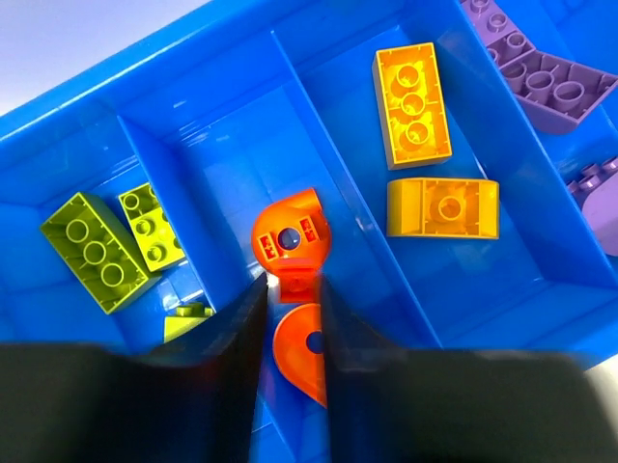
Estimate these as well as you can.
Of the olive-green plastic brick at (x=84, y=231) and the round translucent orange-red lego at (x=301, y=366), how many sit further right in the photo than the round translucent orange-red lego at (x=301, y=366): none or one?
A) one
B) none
B
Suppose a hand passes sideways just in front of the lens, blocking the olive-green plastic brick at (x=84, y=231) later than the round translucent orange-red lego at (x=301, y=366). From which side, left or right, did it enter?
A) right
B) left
A
